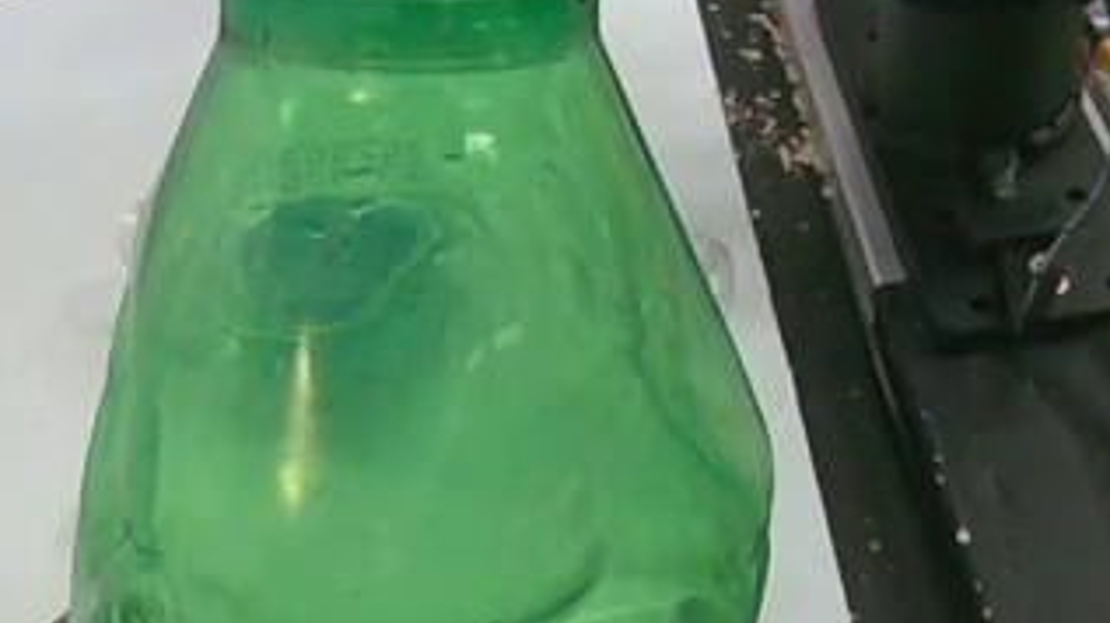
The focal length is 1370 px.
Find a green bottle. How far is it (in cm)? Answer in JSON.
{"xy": [421, 551], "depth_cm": 8.8}
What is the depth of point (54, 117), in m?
0.603
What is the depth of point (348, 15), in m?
0.082
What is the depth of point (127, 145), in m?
0.577
